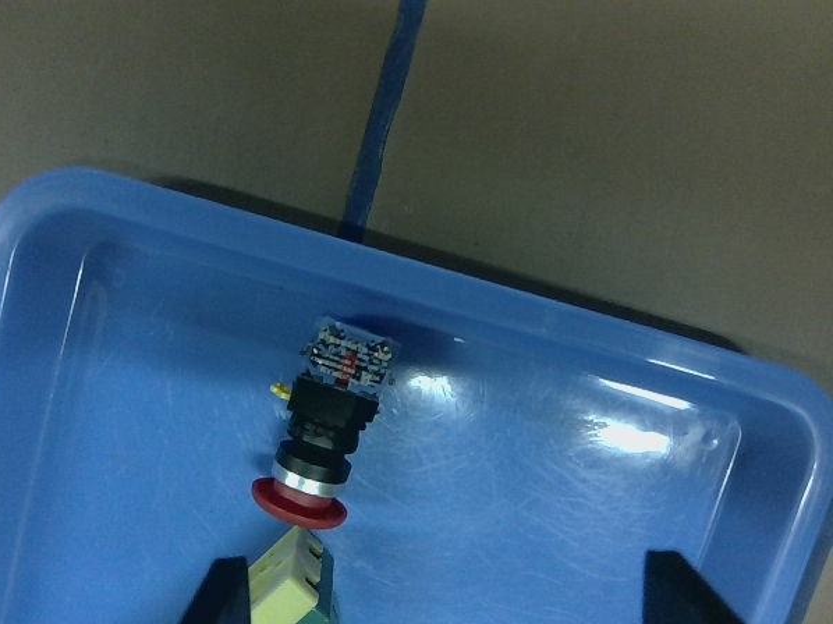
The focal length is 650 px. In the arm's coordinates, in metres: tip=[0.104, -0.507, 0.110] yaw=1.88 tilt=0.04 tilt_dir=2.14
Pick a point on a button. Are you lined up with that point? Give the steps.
Button: at (326, 440)
Spot straight below the gripper: (412, 447)
Gap right in the image ≈ -0.034 m
Gap up in the image ≈ 0.013 m
Image right, in the arm's axes = (cos(yaw), sin(yaw)) = (cos(1.88), sin(1.88)) = (-0.304, 0.953)
Image up, in the arm's axes = (-sin(yaw), cos(yaw)) = (-0.953, -0.304)
Move = gap right × image right + gap up × image up = -0.034 × (-0.304, 0.953) + 0.013 × (-0.953, -0.304) = (-0.002, -0.036) m
New position = tip + move = (0.104, -0.507) + (-0.002, -0.036) = (0.102, -0.543) m
Length of the move = √((-0.002)² + (-0.036)²) = 0.036 m
Lined up (within 0.02 m)? 0.036 ≥ 0.02, so no
